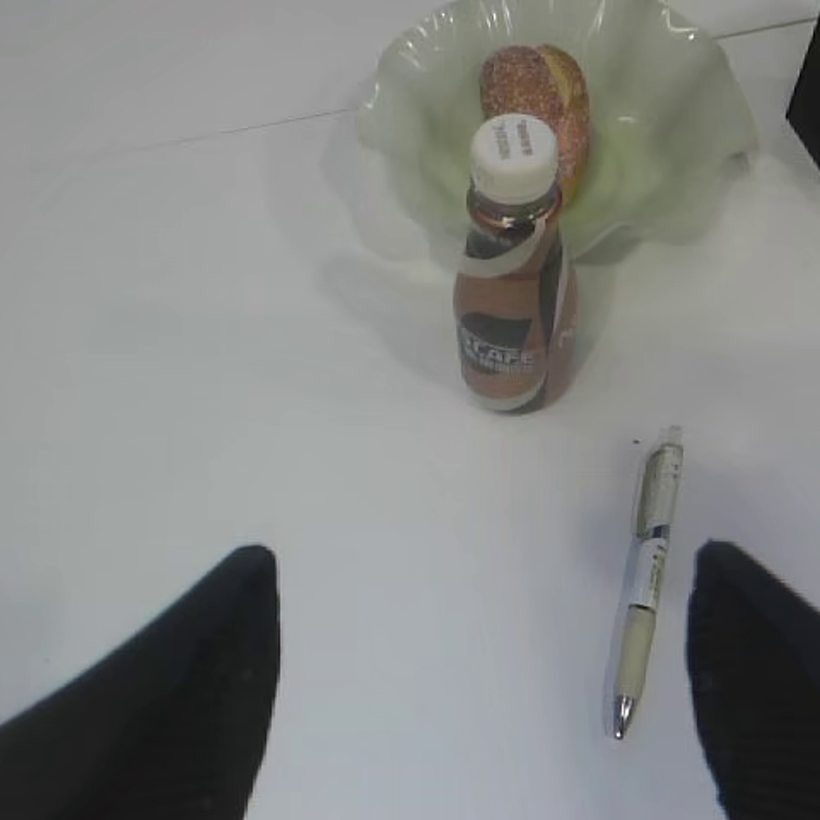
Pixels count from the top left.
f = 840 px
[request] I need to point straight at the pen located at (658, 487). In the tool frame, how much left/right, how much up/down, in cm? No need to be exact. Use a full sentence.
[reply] In the end effector's frame, pointing the fingers straight at the pen located at (658, 487) calls for a shift of 9 centimeters to the right and 12 centimeters down.
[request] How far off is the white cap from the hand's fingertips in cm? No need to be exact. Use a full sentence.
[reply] Right now, the white cap is 22 centimeters from the gripper tips.
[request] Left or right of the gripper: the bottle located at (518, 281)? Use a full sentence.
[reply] The side of the gripper that the bottle located at (518, 281) is on is the right.
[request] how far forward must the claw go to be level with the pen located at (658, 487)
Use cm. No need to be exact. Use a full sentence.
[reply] The pen located at (658, 487) lies ahead of the gripper tips, along the gripper axis, by 25 centimeters.
